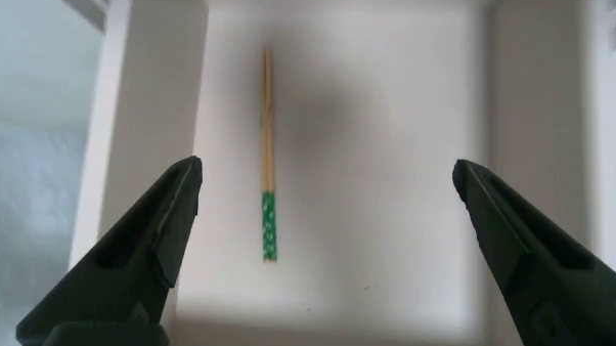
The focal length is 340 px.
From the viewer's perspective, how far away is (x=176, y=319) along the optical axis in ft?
1.159

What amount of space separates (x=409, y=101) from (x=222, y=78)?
205mm

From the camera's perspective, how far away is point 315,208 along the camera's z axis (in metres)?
0.360

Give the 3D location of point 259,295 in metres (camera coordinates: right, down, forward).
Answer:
(-0.052, 0.130, 0.354)

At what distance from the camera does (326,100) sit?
1.195ft

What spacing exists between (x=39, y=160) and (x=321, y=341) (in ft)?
2.768

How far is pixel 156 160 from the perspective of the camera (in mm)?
299

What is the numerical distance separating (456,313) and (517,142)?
0.575 ft

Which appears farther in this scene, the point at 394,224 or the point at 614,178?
the point at 394,224

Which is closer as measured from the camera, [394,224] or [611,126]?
[611,126]

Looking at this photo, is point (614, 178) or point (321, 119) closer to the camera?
point (614, 178)

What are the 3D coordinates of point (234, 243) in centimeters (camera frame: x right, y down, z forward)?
(-7.9, 7.6, 36.2)

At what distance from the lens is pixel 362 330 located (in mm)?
339

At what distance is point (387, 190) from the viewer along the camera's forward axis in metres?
0.353

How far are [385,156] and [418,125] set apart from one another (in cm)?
4.7

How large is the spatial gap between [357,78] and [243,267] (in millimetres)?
237

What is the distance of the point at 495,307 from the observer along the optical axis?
1.049 ft

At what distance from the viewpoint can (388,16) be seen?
1.156ft

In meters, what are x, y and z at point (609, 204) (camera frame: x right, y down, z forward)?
(0.187, 0.019, 0.208)

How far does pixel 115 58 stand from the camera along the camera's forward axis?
246 millimetres

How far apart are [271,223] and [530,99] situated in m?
0.261
